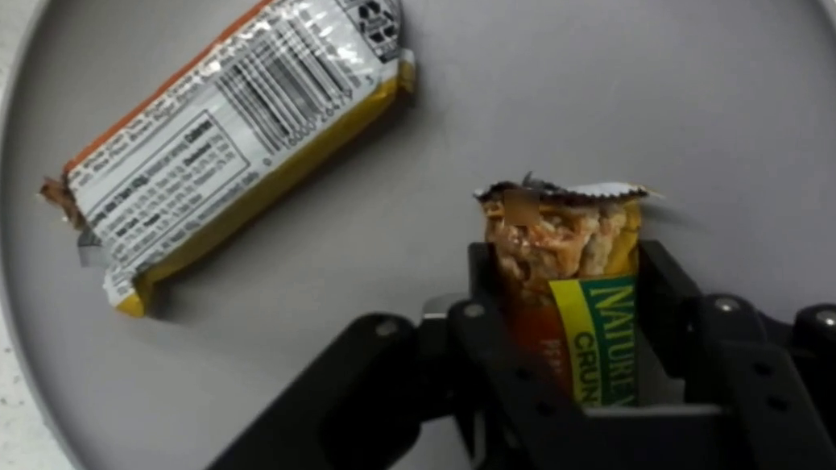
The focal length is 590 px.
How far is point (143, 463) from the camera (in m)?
0.205
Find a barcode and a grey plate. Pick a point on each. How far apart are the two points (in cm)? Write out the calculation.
Barcode: at (287, 86), depth ≈ 15.7 cm
Grey plate: at (637, 56), depth ≈ 17.3 cm
Offset in the image plane ≈ 9.9 cm
Depth offset = 17.3 - 15.7 = 1.6 cm
Total distance = √(offset in the image plane² + depth offset²) = √(9.9² + 1.6²) = 10.0 cm
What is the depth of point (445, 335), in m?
0.127
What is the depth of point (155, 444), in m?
0.204
